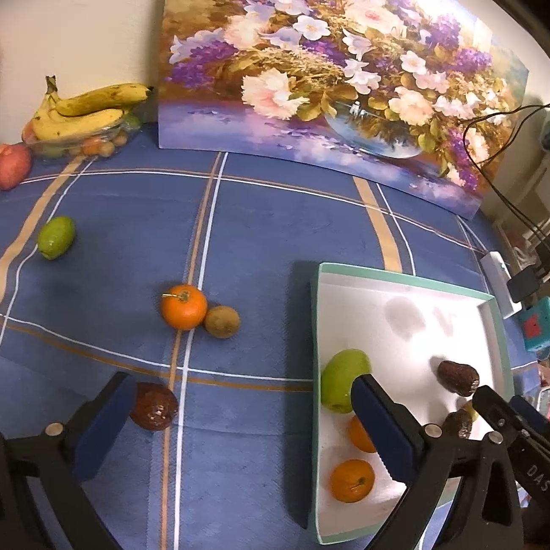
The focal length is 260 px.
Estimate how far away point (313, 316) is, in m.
0.206
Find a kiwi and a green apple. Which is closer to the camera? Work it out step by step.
Kiwi: pixel (222, 322), depth: about 19.3 cm
Green apple: pixel (343, 379), depth: about 16.5 cm
Depths: 16.5 < 19.3
Answer: green apple
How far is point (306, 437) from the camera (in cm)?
17.7
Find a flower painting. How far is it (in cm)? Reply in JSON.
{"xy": [322, 85], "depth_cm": 23.8}
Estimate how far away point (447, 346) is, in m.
0.222
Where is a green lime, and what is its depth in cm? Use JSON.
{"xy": [56, 237], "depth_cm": 20.6}
